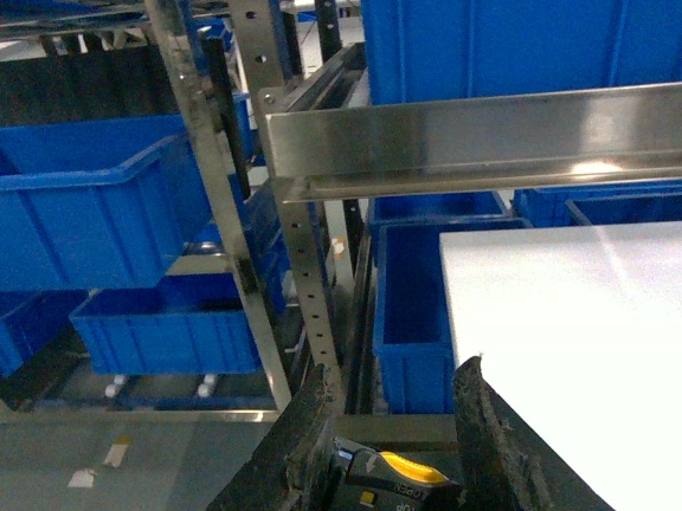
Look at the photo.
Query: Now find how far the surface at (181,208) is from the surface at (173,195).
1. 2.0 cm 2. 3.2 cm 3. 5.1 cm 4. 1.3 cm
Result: 2
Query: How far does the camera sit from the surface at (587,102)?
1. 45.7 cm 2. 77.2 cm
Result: 1
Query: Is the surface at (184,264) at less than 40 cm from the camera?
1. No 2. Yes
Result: 1
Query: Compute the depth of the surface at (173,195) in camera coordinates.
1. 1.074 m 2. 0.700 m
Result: 2
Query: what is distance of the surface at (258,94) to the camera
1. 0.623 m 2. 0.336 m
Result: 1
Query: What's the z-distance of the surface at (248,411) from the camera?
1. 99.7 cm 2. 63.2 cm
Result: 1
